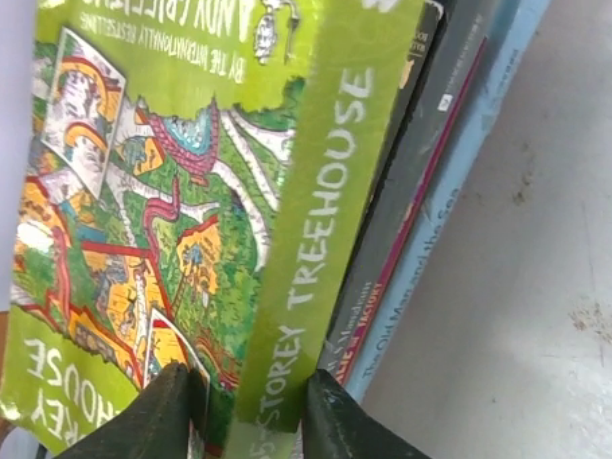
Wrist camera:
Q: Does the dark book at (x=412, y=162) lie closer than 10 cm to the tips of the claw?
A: Yep
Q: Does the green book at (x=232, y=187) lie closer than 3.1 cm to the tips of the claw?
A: Nope
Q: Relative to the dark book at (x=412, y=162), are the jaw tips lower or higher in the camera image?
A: Lower
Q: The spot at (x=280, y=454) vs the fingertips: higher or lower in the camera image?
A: Lower
